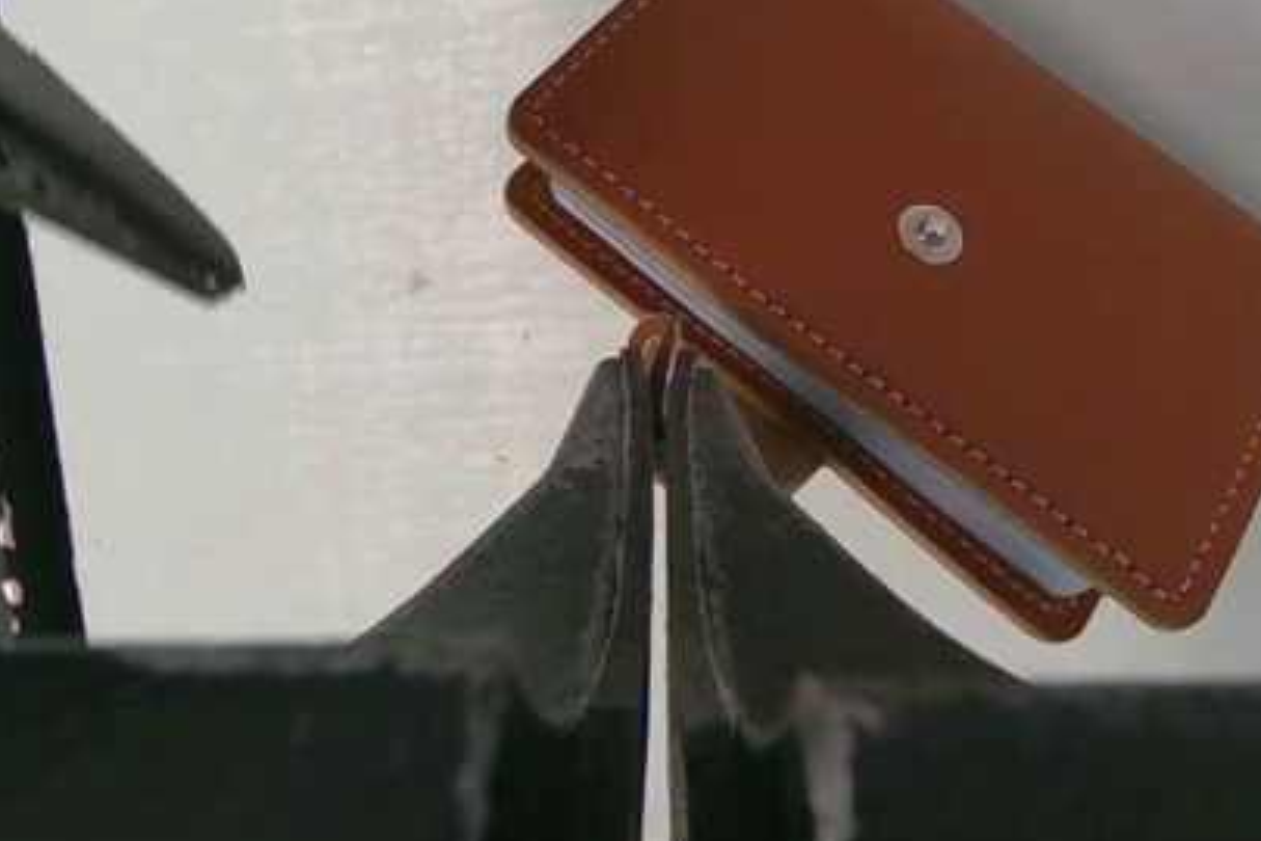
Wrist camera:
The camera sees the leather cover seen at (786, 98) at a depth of 0.181 m.
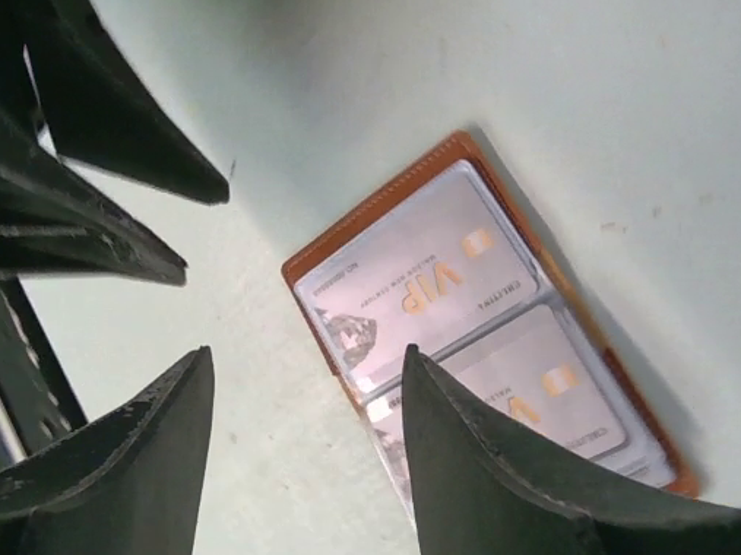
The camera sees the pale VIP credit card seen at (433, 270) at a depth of 0.248 m.
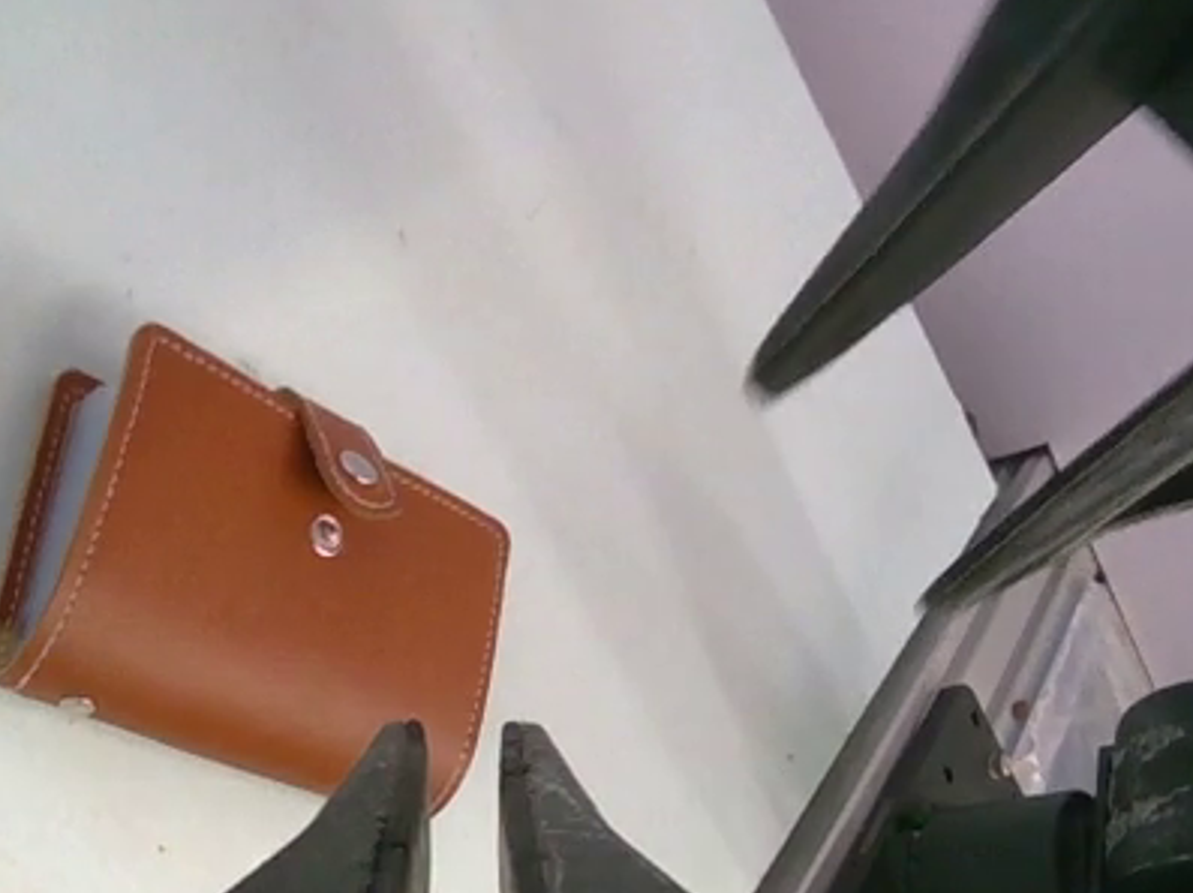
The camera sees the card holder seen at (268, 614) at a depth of 0.261 m.
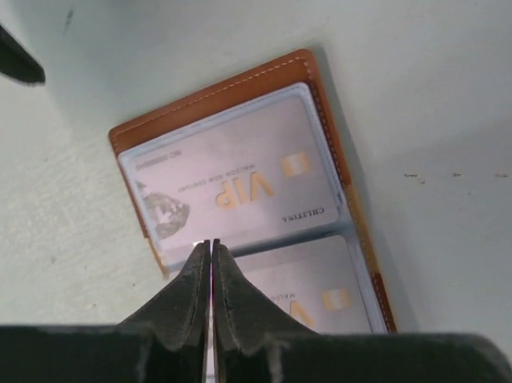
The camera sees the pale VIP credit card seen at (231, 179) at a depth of 0.174 m.
